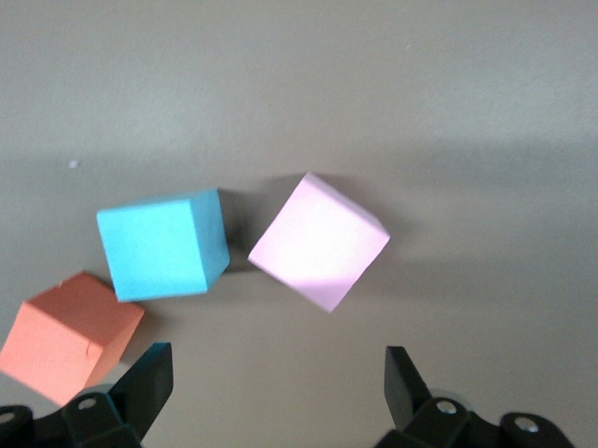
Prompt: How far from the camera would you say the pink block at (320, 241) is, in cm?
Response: I'd estimate 21.4 cm.

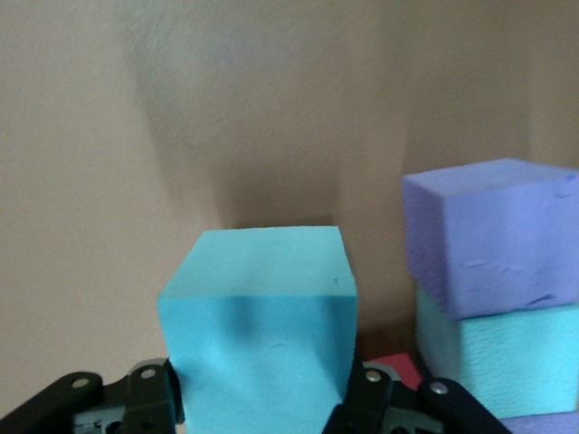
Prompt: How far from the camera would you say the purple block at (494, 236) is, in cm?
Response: I'd estimate 14.7 cm.

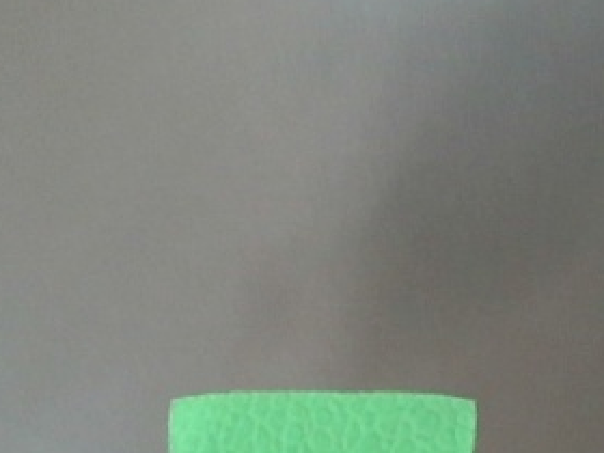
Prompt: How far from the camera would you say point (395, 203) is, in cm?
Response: I'd estimate 35.8 cm.

